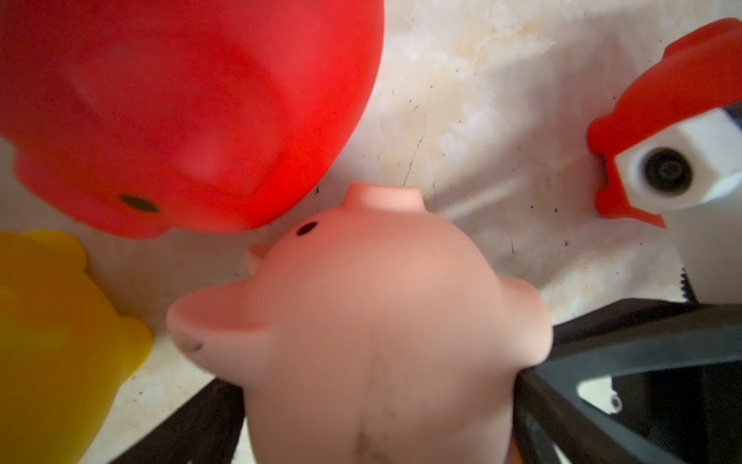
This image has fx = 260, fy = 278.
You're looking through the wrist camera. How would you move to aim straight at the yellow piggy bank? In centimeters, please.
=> left: 9.3cm; up: 2.1cm
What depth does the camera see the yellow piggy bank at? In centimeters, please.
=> around 8.0cm
